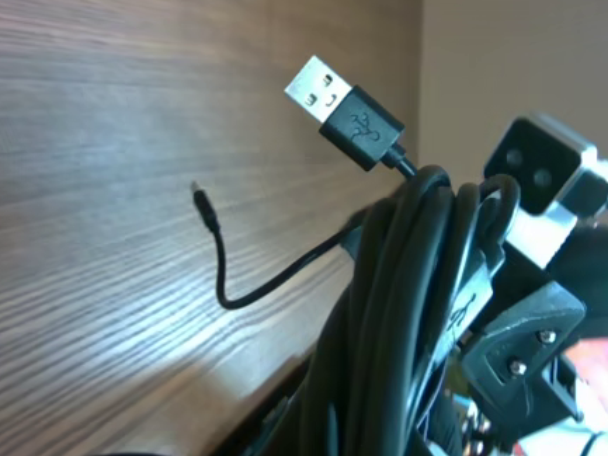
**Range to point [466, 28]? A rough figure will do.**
Approx. 75 centimetres

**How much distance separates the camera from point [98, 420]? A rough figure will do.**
Approx. 32 centimetres

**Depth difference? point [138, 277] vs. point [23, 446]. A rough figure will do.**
Approx. 5 centimetres

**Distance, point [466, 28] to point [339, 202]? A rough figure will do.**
Approx. 42 centimetres

